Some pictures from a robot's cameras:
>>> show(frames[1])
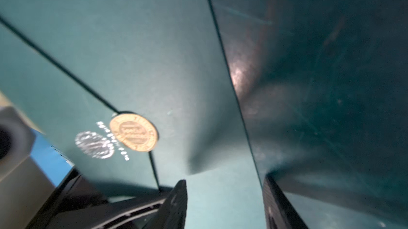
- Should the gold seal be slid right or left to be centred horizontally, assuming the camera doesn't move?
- Right.
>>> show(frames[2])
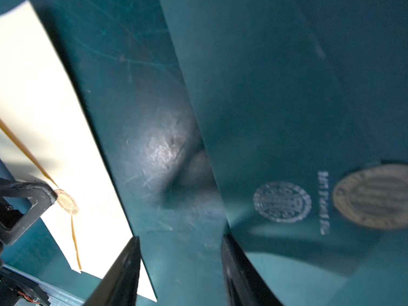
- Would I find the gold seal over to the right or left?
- Right.
